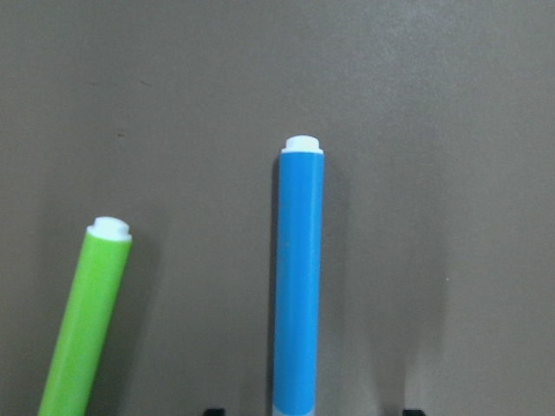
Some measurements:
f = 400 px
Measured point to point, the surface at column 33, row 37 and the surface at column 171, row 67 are 5 centimetres apart.
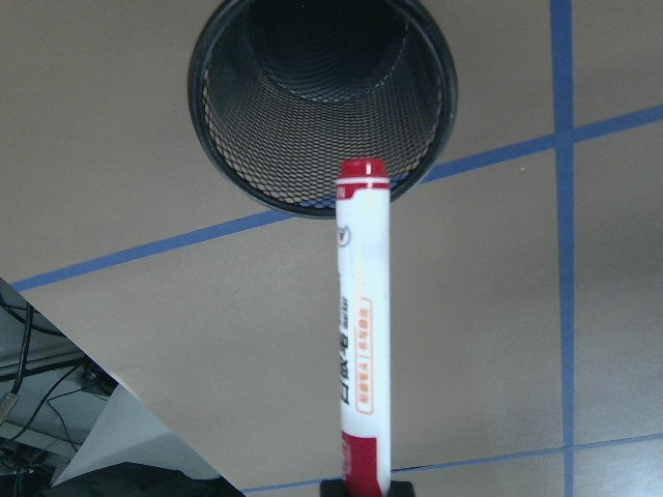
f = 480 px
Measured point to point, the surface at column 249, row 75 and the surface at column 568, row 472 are 59 centimetres apart.
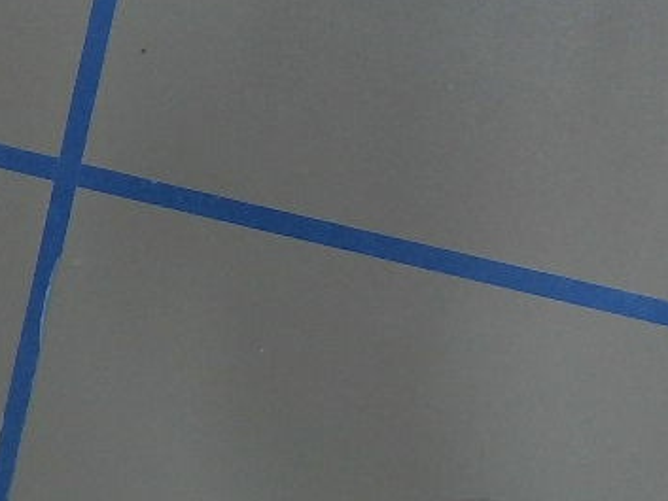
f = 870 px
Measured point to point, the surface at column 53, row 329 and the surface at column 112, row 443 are 5 centimetres apart.
